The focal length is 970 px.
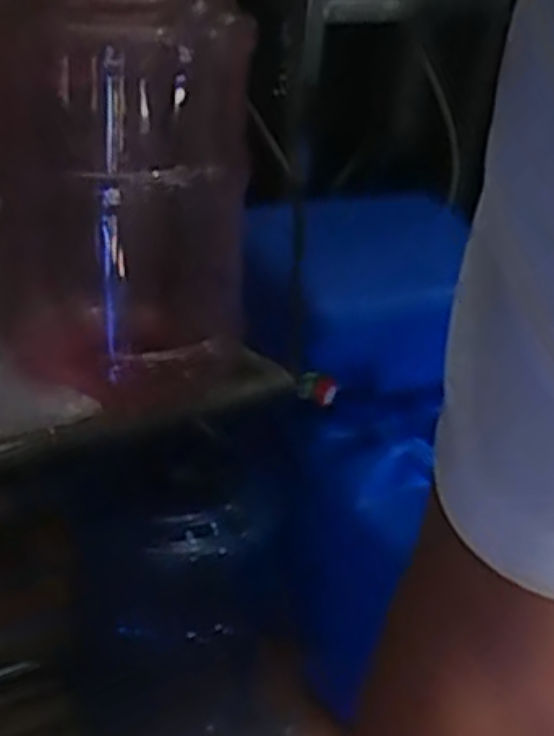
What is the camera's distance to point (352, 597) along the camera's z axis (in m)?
1.34

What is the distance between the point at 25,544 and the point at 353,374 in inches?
21.77

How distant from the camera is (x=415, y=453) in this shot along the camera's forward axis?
1288mm

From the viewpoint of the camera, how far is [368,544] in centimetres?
130.9

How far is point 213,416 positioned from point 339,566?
0.32m

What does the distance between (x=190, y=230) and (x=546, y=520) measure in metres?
0.73

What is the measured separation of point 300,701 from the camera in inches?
52.42

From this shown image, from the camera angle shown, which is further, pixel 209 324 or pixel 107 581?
pixel 107 581

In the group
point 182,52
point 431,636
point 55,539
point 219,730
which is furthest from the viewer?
point 55,539

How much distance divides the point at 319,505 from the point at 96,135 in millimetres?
541

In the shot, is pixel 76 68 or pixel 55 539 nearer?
pixel 76 68

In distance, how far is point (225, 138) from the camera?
979 millimetres

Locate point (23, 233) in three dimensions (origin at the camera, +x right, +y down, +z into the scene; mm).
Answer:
(-281, -149, 1071)

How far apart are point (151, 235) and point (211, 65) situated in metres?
0.17

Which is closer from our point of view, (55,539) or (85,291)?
(85,291)

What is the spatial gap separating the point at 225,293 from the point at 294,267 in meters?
0.14

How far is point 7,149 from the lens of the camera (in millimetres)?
1190

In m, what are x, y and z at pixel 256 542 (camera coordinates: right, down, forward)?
(-0.024, 0.210, 1.152)

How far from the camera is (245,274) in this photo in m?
1.09

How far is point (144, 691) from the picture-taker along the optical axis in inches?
51.86

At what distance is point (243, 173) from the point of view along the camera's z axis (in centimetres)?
102.1

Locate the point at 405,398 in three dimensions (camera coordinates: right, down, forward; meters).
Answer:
(0.177, 0.044, 1.357)

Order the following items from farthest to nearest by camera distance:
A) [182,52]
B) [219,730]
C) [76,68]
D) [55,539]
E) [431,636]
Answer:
[55,539] → [219,730] → [76,68] → [182,52] → [431,636]
